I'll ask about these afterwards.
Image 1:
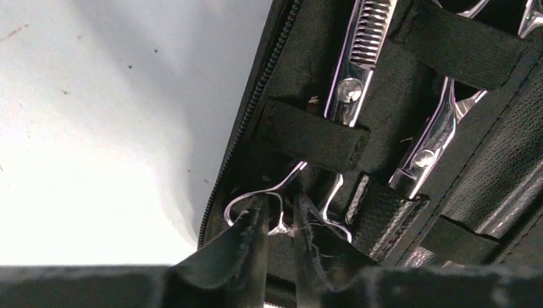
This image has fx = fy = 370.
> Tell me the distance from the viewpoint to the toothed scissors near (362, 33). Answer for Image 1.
About 4.6 in
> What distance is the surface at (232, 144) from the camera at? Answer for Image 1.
About 5.7 in
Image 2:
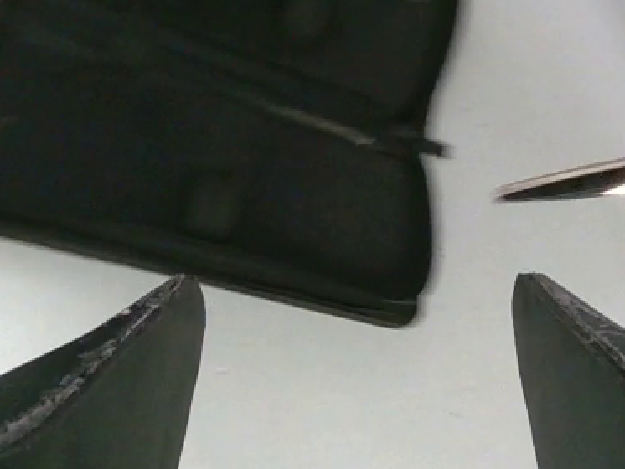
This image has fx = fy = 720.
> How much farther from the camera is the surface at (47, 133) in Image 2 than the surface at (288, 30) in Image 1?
7.1 in
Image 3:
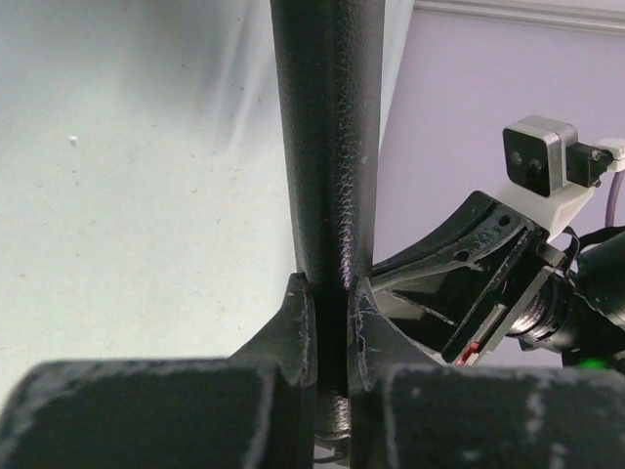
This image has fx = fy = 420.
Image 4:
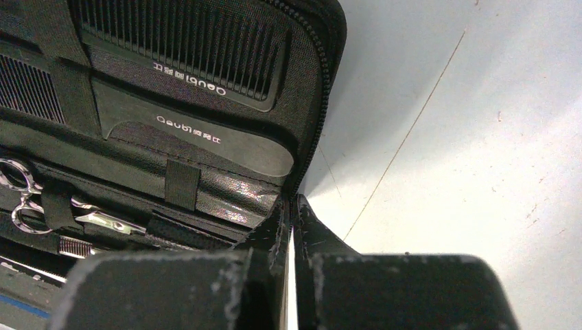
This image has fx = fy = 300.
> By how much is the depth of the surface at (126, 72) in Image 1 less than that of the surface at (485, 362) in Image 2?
9.5 in
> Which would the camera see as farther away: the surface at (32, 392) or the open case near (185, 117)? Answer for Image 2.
The open case near (185, 117)
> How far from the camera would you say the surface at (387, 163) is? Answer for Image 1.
About 5.5 in
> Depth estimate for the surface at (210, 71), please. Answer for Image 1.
About 5.5 in
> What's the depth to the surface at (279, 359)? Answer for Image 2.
About 13.6 in
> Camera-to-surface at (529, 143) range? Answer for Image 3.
About 9.8 in
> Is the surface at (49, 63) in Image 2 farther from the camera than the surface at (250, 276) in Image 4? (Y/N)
Y
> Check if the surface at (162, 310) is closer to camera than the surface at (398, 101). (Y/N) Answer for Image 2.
Y
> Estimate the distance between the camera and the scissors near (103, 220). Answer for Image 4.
About 6.9 in
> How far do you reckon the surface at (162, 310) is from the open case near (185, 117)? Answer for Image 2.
About 8.6 in
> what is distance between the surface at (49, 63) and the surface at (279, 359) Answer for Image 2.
About 6.6 in
